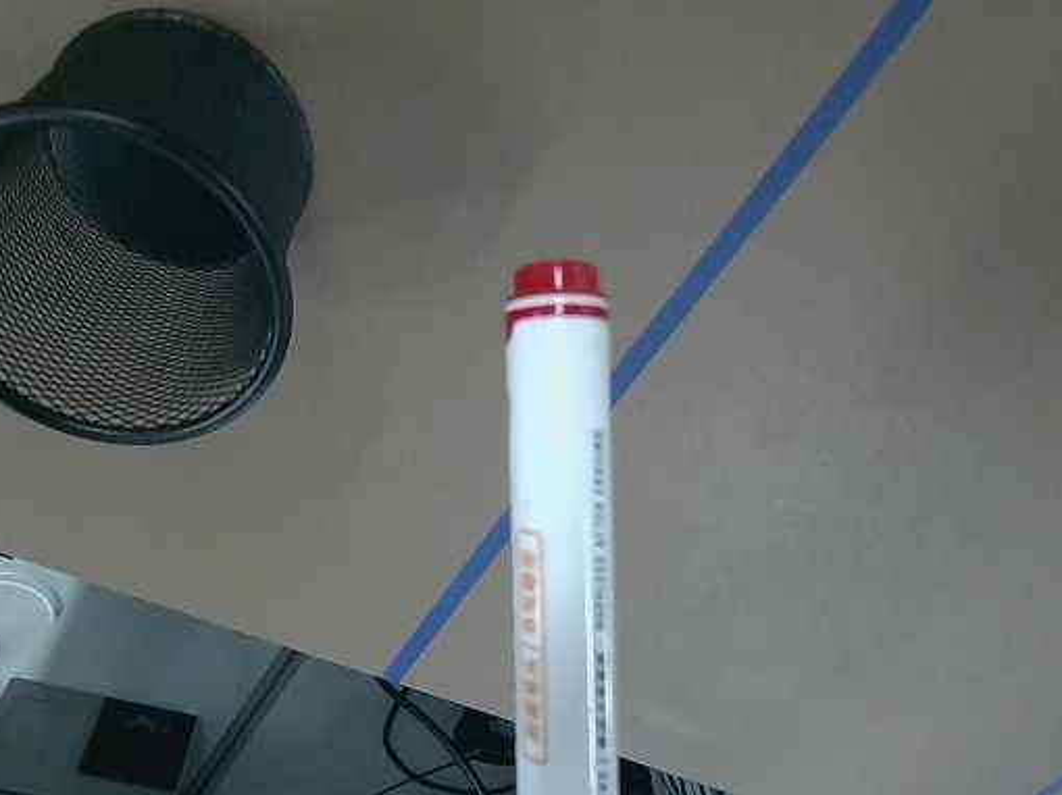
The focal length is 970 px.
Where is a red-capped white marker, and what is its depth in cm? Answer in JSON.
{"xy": [557, 354], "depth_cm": 12.8}
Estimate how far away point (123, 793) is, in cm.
148.2
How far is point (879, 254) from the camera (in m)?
0.35
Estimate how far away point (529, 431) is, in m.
0.13
